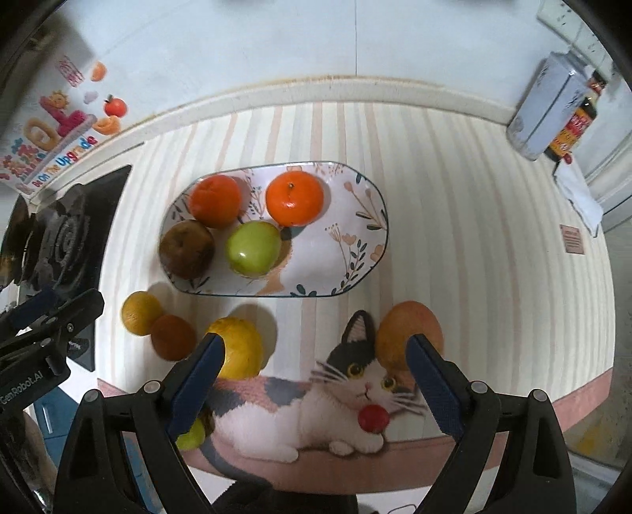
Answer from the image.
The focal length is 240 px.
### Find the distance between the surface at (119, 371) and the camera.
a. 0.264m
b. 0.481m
a

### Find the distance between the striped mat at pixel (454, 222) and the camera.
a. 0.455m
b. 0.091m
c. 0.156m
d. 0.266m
d

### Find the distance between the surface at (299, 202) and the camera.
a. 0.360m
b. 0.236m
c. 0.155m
b

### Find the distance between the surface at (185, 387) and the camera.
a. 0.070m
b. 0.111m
a

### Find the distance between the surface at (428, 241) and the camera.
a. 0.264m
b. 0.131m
a

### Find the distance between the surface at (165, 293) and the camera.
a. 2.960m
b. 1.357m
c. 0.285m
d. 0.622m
c

